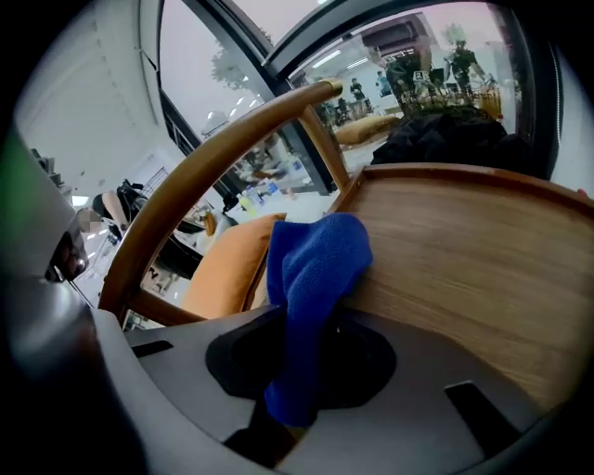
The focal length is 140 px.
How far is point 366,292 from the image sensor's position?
97 millimetres

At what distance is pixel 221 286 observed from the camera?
1.219 ft

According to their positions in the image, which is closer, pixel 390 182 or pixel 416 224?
pixel 416 224

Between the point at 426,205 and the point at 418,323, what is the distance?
103mm

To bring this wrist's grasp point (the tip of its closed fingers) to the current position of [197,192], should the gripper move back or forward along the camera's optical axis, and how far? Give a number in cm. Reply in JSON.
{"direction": "back", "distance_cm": 2.6}

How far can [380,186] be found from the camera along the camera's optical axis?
0.501 ft

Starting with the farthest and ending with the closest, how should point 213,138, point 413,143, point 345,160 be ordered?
point 345,160
point 413,143
point 213,138

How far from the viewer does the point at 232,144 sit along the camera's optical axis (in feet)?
0.275

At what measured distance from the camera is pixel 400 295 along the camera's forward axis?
8.2cm

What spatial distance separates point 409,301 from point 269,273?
110 mm

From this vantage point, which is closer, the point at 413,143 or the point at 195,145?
the point at 413,143

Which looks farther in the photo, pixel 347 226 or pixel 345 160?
pixel 345 160

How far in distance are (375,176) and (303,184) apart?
0.755 meters

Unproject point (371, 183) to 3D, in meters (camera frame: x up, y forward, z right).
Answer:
(0.067, 0.163, 0.086)

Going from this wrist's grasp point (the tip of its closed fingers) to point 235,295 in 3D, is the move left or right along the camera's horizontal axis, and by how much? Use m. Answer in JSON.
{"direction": "left", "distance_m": 0.180}

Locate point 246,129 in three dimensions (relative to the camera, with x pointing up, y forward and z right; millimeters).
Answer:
(80, 86, -43)

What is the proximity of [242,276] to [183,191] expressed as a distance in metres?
0.356

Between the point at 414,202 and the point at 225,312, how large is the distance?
442mm

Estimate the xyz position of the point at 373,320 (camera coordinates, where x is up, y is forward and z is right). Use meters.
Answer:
(-0.050, 0.070, 0.041)

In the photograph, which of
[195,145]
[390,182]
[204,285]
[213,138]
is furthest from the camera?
[195,145]

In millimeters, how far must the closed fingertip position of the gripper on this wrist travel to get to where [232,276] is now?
351

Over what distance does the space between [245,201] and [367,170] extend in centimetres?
105.1

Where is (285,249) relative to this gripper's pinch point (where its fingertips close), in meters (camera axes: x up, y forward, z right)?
(0.041, 0.012, -0.009)

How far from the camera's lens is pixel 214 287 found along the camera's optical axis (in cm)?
38.2

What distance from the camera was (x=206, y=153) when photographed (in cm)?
7.5

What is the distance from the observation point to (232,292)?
1.135 ft

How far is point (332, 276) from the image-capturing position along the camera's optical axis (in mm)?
84
